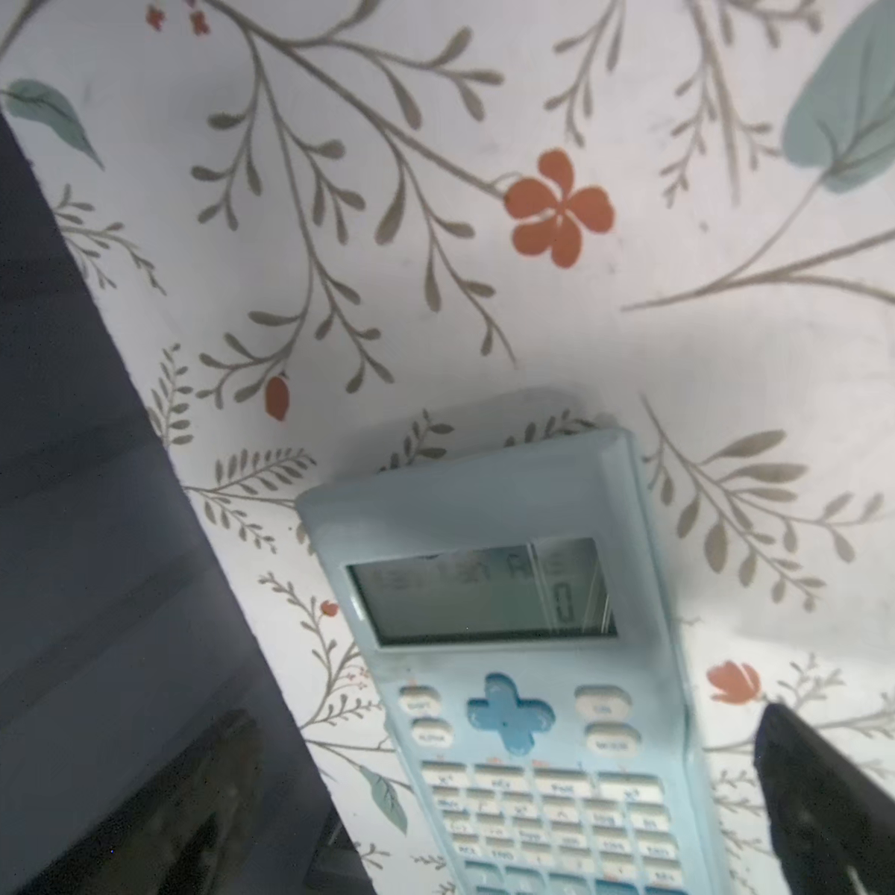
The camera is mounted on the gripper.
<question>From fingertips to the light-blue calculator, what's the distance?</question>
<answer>0.8 inches</answer>
